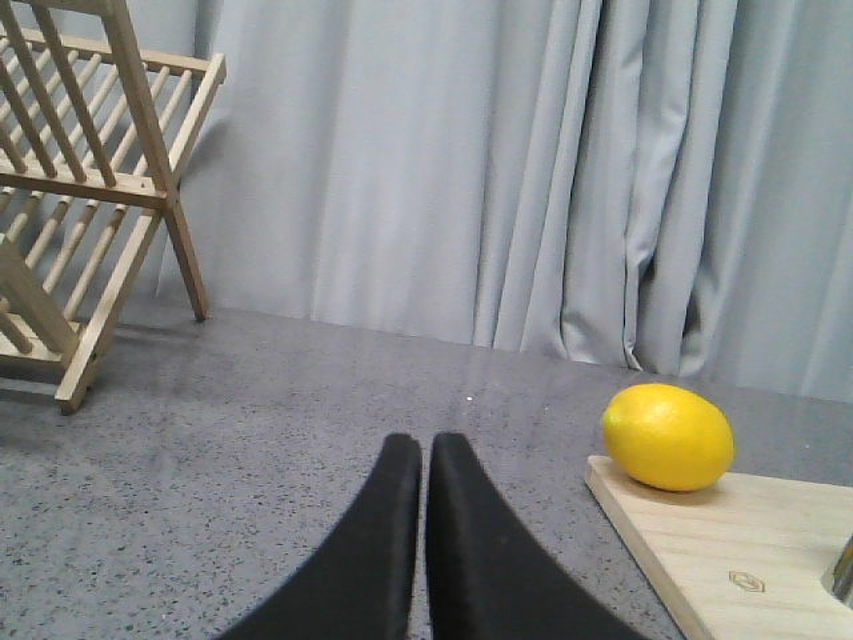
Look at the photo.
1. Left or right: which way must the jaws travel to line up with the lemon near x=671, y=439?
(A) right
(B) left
(A) right
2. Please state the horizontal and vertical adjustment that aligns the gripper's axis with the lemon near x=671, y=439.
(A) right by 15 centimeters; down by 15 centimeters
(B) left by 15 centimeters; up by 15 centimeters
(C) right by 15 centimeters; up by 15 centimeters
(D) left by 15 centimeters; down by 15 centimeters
(A) right by 15 centimeters; down by 15 centimeters
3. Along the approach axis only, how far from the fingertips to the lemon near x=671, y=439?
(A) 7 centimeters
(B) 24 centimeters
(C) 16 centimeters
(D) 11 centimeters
(B) 24 centimeters
